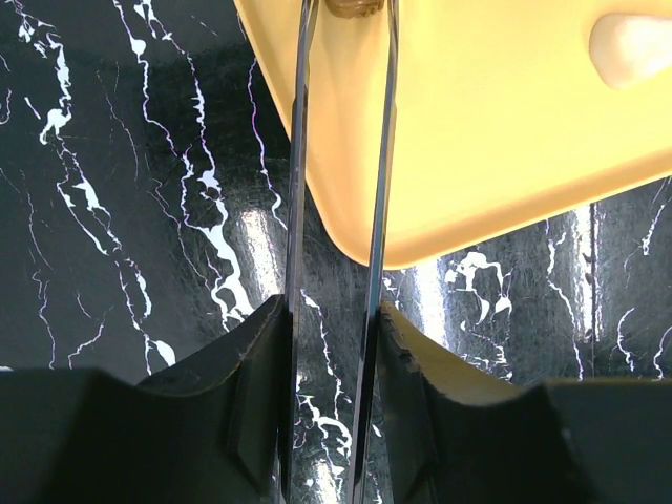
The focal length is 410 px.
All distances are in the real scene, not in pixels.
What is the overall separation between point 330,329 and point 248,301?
0.159 feet

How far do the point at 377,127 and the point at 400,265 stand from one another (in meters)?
0.07

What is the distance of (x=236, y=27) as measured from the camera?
0.19 m

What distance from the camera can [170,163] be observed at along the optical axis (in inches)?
8.18

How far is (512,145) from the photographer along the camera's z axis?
19.8cm

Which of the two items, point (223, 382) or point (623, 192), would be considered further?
point (623, 192)

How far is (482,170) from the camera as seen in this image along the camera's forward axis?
20.2 cm

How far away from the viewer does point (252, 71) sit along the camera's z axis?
19.5 centimetres

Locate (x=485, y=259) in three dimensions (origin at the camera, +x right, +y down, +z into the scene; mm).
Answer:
(79, 2, 218)

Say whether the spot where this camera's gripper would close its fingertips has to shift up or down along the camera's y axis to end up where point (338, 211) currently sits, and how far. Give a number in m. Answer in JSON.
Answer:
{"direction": "up", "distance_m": 0.042}

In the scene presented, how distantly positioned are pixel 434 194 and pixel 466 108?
4.3 cm

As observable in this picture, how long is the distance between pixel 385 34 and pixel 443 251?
10.5cm

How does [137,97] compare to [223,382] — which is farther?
[137,97]

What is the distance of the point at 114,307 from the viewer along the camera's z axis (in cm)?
23.2

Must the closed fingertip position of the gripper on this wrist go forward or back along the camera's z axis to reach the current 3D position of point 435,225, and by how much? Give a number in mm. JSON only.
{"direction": "forward", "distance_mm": 59}

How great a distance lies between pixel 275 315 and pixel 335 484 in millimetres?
194

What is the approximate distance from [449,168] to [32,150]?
21.3 centimetres

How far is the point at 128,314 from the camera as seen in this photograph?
0.23 m

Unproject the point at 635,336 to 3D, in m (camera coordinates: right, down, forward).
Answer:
(0.168, 0.046, 0.229)

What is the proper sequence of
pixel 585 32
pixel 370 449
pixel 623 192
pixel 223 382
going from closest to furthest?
pixel 223 382, pixel 585 32, pixel 623 192, pixel 370 449

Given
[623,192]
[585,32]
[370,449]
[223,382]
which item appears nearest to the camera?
[223,382]

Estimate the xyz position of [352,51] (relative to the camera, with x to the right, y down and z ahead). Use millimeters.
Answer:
(7, -94, 188)

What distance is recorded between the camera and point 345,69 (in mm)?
191

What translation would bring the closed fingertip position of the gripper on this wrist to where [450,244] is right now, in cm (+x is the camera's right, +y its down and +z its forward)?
(5.9, -2.5, 5.6)

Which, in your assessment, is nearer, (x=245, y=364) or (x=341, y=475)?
(x=245, y=364)

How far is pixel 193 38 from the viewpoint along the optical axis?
0.19 metres

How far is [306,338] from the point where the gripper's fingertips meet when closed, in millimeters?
91
